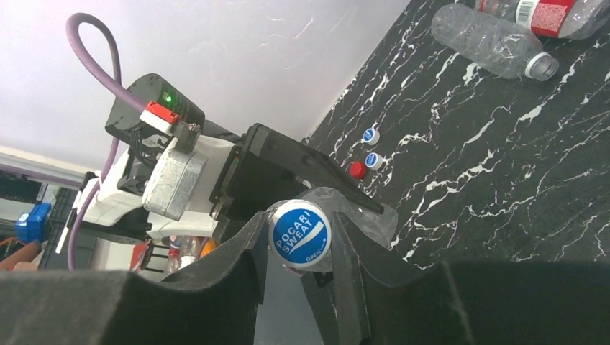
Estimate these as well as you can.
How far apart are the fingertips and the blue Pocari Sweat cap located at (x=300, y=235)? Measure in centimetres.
1.3 cm
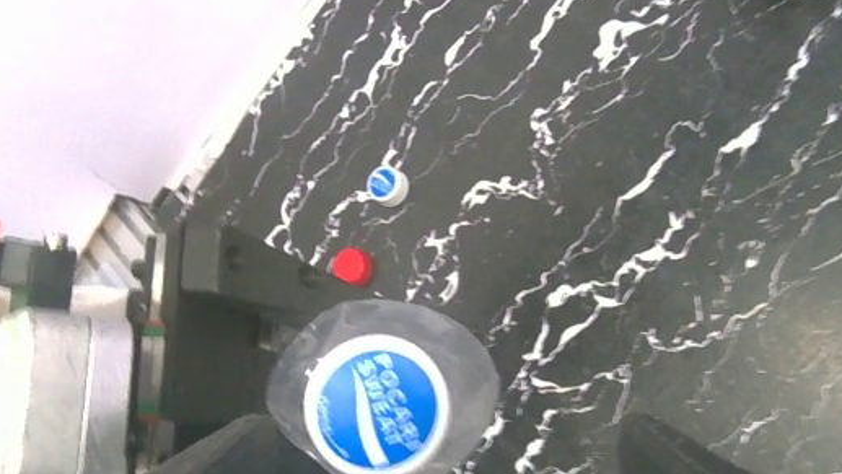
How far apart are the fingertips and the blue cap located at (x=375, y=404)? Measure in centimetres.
1.9 cm
